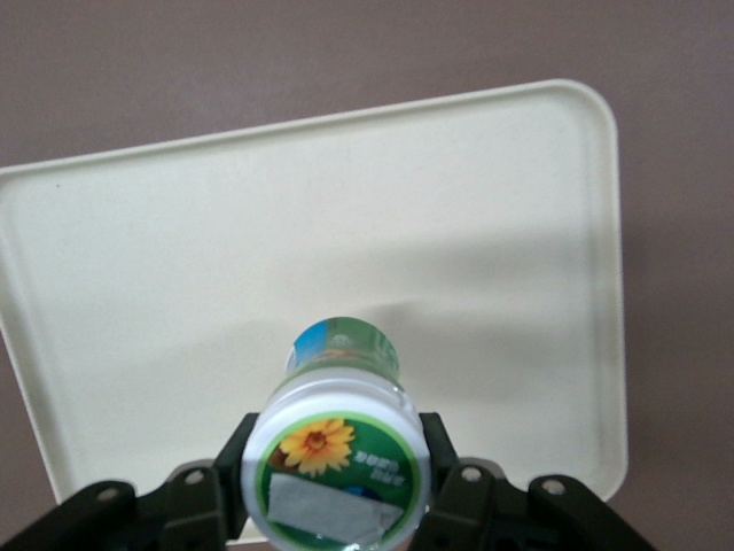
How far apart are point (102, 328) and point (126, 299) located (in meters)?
0.028

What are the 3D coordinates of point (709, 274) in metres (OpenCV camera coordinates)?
(0.205, -0.001, 0.267)

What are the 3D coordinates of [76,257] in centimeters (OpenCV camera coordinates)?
(-19.0, -1.2, 28.1)

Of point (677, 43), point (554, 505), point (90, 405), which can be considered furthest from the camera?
point (90, 405)

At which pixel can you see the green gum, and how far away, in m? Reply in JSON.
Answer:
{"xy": [338, 460], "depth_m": 0.120}

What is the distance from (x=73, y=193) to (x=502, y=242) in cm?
26.6

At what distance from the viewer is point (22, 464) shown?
311 millimetres

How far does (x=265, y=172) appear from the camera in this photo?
0.265 m

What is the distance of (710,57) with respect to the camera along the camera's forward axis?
0.243 meters

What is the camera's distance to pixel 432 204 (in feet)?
0.868

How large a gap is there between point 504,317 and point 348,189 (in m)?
0.124

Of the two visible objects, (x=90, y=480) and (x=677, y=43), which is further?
(x=90, y=480)

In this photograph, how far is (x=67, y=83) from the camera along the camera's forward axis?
0.261 metres

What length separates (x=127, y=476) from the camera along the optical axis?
0.310m

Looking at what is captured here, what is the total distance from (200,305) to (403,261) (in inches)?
5.24

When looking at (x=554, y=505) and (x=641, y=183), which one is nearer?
(x=554, y=505)

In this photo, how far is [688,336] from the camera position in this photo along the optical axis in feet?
0.901

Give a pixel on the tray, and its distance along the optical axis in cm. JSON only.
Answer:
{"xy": [493, 207], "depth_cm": 26.3}

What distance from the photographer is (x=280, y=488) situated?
119mm
